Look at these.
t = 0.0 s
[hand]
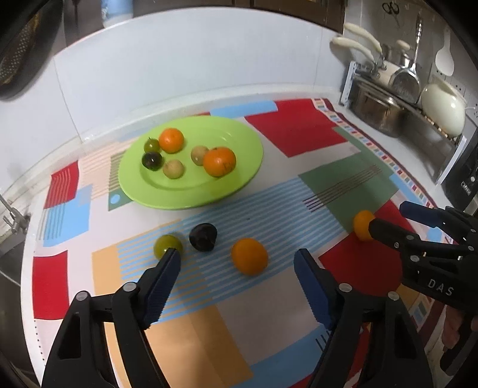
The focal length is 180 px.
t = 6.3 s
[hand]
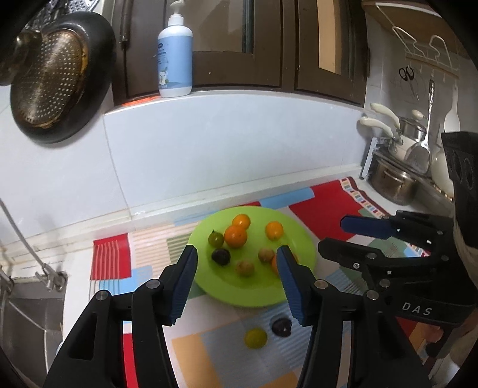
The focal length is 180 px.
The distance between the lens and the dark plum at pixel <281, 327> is 18 centimetres.
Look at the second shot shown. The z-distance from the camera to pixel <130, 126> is 24 centimetres.
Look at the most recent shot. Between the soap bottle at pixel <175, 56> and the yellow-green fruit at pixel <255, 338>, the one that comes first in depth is the yellow-green fruit.
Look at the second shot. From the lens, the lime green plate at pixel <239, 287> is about 25 centimetres away.
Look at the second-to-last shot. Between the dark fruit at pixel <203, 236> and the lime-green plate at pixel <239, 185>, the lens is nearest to the dark fruit.
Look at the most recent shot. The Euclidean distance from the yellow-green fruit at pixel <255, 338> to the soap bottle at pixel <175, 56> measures 41 centimetres.
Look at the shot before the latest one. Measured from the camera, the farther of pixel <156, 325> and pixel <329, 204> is pixel <329, 204>.
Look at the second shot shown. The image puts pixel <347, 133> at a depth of 44 centimetres.
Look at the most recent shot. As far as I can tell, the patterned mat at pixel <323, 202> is 43 centimetres from the camera.
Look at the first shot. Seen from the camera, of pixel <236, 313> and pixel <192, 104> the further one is pixel <192, 104>.
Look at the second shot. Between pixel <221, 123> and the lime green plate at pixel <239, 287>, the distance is 27 centimetres.
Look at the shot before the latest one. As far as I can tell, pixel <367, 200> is 22 centimetres from the camera.
